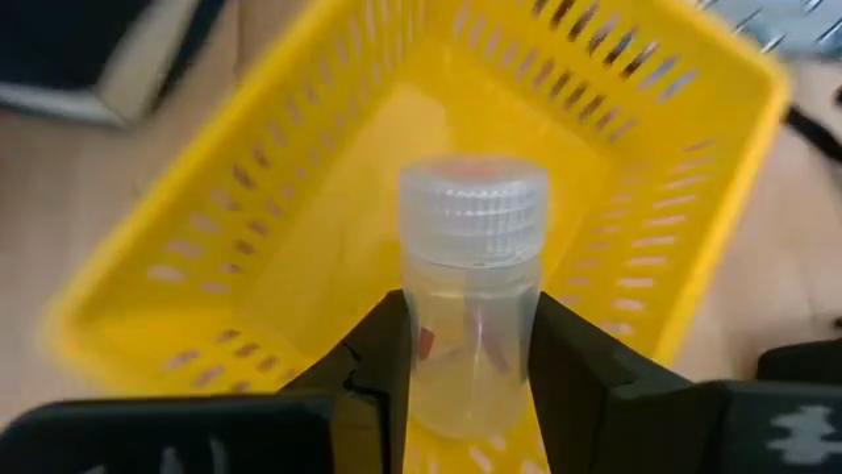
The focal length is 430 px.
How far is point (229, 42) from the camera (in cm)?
15.5
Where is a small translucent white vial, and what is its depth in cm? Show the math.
Location: (471, 198)
Opposite edges: (407, 297), (537, 297)
Size in the image = 537 - 407 = 130 px
Physical size ≈ 2.9 cm
Distance = focal length * physical size / size in the image = 430 * 2.9 / 130 = 9.6 cm
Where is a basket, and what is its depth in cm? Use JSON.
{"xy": [296, 252], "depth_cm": 14.1}
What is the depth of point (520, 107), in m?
0.171
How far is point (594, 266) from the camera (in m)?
0.144
